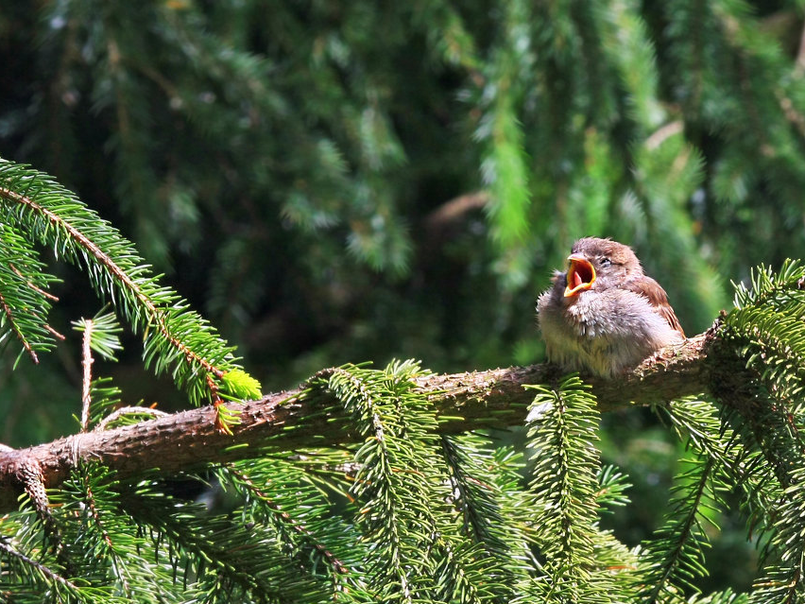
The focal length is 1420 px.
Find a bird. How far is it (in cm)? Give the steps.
Pixel: (605, 311)
Edges: (554, 273), (656, 351)
Size in pixels = sqrt((656 - 554)**2 + (351 - 273)**2) = 128 px
Physical size ~ 6.8 cm
Depth = focal length * physical size / size in pixels = 1420 * 6.8 / 128 = 75.4 cm
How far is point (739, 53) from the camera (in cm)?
108.9
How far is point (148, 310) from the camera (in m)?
0.642
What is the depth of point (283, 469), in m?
0.692
